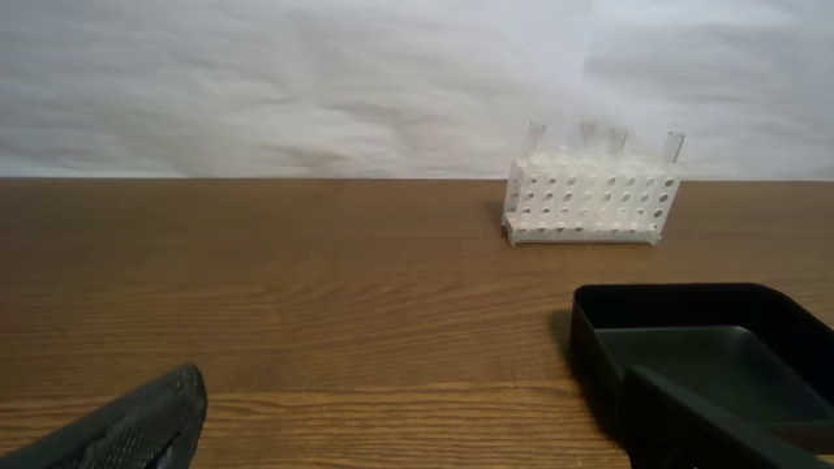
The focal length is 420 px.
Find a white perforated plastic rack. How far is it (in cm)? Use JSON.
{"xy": [592, 193], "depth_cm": 44.6}
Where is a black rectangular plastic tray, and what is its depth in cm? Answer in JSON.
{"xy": [725, 336], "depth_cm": 36.1}
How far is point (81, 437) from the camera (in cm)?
6.5
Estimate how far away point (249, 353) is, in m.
0.331
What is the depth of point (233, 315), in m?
0.368
